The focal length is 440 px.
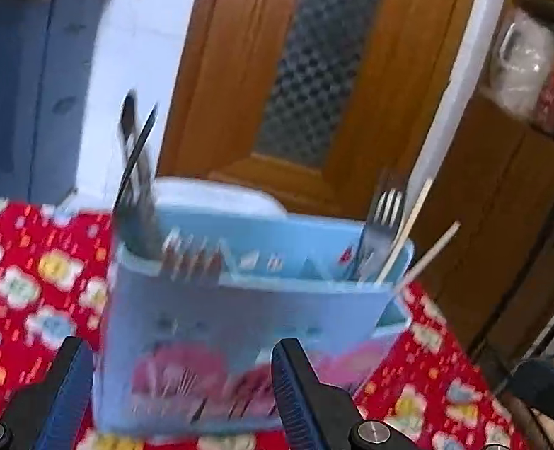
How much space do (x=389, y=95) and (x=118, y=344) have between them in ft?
4.471

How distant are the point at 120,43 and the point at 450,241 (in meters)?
1.187

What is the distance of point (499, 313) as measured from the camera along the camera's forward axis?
1.796 feet

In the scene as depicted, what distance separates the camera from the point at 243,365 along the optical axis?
225 mm

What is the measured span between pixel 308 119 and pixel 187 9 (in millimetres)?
528

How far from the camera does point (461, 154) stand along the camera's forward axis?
4.131 feet

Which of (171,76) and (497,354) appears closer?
(497,354)

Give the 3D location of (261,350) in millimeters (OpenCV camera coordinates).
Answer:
(-7, 66, 223)

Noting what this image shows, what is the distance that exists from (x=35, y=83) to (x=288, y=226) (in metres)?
0.931

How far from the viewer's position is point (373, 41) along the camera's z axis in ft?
4.269

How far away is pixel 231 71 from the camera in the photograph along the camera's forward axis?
1.319 metres

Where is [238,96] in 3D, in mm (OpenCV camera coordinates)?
(-115, -411, 1360)

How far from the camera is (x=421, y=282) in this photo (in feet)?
4.299

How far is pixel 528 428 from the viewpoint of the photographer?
16.52 inches

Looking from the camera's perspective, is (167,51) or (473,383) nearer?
(473,383)

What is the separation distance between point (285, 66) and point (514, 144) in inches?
28.79

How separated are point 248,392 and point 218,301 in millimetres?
77

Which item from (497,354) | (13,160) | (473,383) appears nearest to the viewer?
(473,383)

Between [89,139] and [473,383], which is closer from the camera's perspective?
[473,383]

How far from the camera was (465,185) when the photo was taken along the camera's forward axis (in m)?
1.208

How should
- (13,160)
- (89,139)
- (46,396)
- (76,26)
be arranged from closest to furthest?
(46,396) < (13,160) < (76,26) < (89,139)

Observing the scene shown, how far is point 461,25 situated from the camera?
1.274 meters

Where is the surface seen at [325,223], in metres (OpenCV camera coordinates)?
(0.031, -0.001, 0.278)
